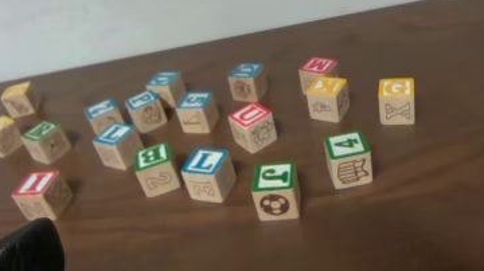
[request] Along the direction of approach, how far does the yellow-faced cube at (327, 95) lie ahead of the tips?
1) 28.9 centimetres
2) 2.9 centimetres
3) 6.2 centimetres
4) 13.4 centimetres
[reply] 1
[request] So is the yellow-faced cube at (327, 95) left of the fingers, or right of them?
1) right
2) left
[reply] 1
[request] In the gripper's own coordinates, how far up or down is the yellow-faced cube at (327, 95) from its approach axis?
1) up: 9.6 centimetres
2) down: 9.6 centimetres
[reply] 2
